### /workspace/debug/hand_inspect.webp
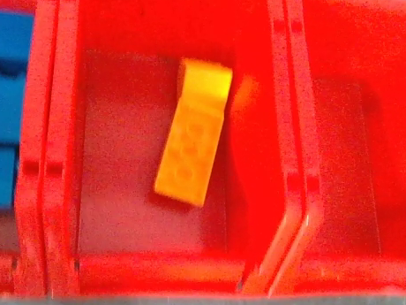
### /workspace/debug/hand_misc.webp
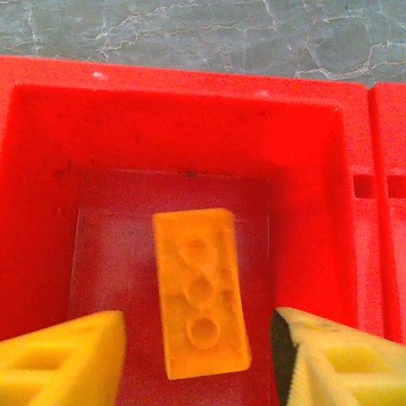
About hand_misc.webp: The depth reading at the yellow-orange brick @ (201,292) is 118 millimetres.
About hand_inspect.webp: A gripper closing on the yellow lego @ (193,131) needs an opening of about 33 millimetres.
